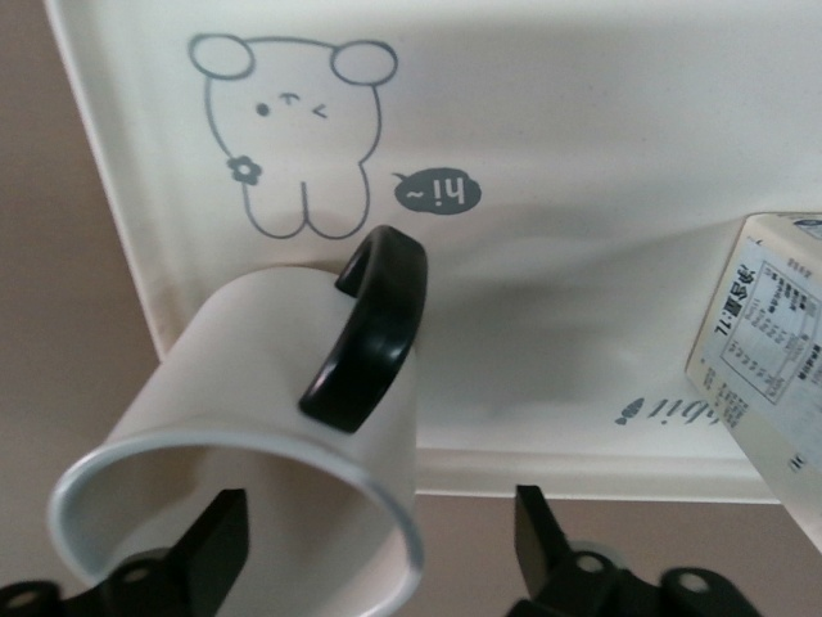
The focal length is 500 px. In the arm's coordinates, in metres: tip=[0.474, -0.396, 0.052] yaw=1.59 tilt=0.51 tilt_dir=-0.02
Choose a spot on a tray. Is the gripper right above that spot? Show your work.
Tray: at (617, 154)
Spot straight below the gripper: (384, 501)
Gap right in the image ≈ 0.076 m
Gap up in the image ≈ 0.096 m
Image right, in the arm's axes = (cos(yaw), sin(yaw)) = (cos(1.59), sin(1.59)) = (-0.019, 1.000)
Image up, in the arm's axes = (-sin(yaw), cos(yaw)) = (-1.000, -0.019)
Move = gap right × image right + gap up × image up = 0.076 × (-0.019, 1.000) + 0.096 × (-1.000, -0.019) = (-0.097, 0.074) m
New position = tip + move = (0.474, -0.396) + (-0.097, 0.074) = (0.377, -0.322) m
Distance to move = √((-0.097)² + 0.074²) = 0.122 m
Lined up (within 0.02 m)? 0.122 ≥ 0.02, so no
